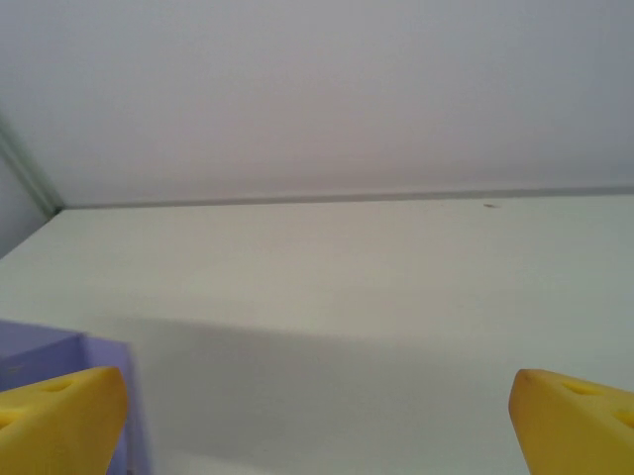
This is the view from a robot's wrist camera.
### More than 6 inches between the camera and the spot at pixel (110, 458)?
no

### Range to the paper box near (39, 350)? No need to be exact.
7 inches

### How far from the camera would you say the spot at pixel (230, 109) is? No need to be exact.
23 inches

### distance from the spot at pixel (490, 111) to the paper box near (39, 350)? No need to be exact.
21 inches

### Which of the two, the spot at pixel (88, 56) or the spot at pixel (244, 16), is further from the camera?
the spot at pixel (88, 56)

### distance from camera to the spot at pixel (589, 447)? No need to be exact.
3 inches

